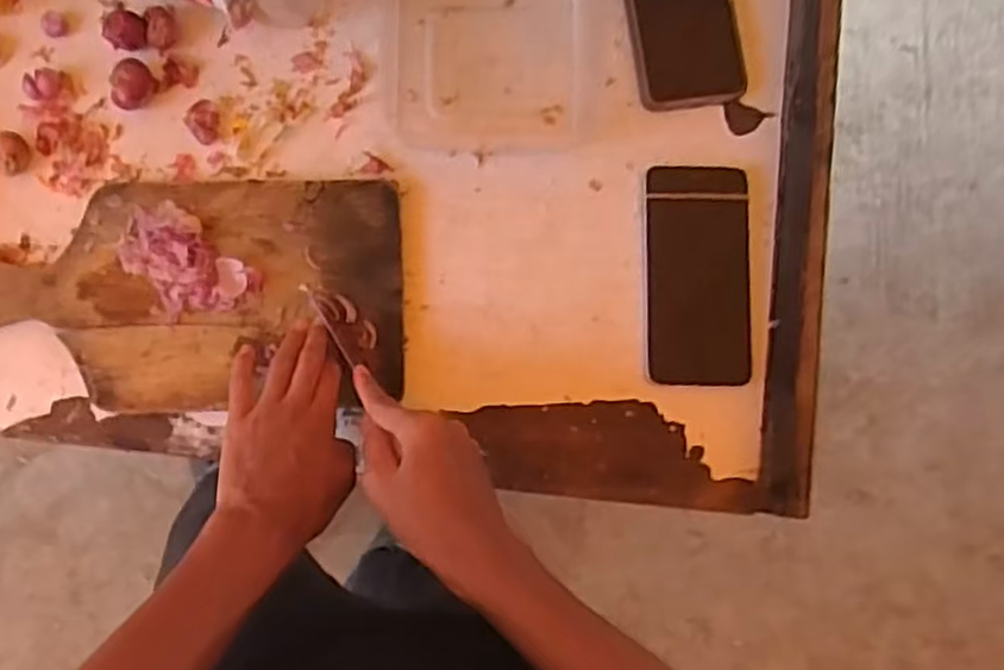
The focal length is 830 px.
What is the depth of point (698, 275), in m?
0.601
